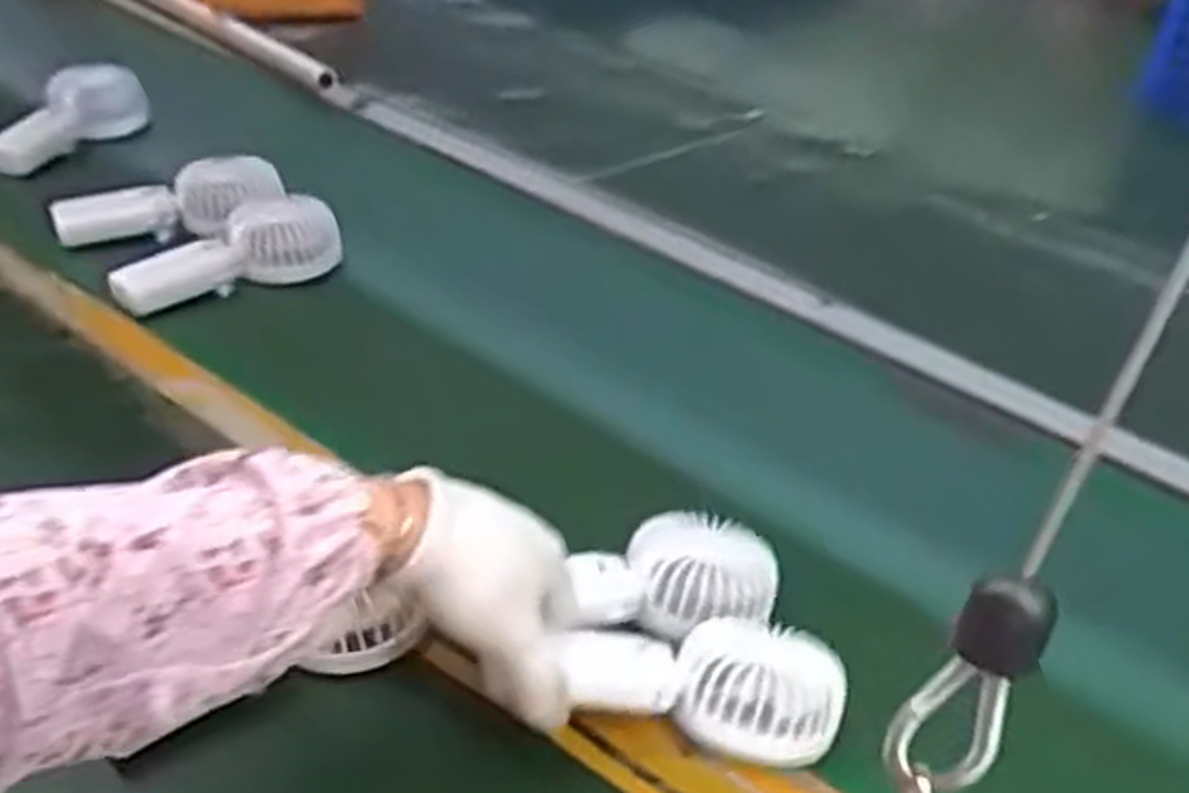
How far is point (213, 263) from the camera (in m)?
0.930
